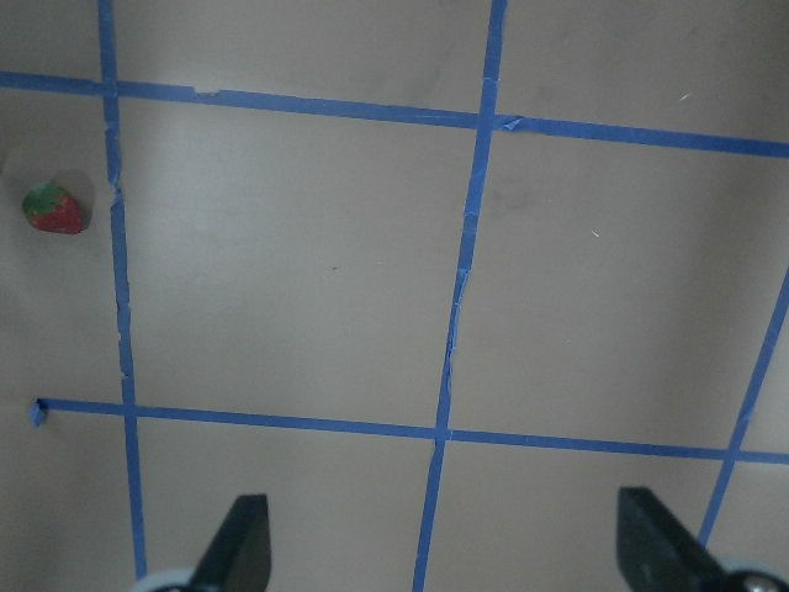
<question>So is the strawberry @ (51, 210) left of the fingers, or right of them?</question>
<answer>Left!</answer>
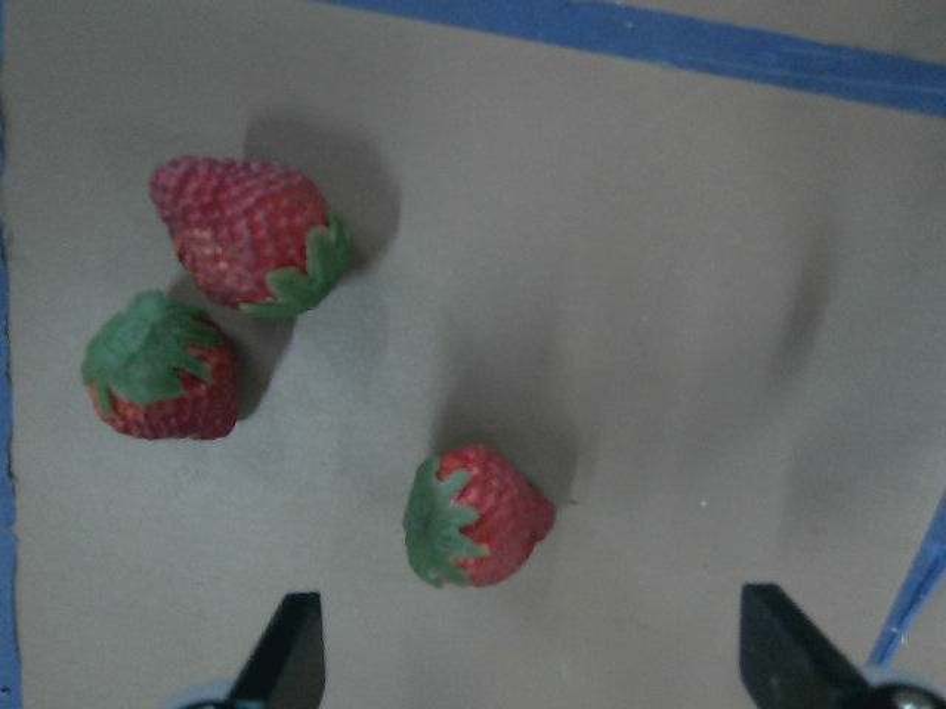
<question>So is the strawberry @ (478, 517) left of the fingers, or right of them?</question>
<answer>Left!</answer>
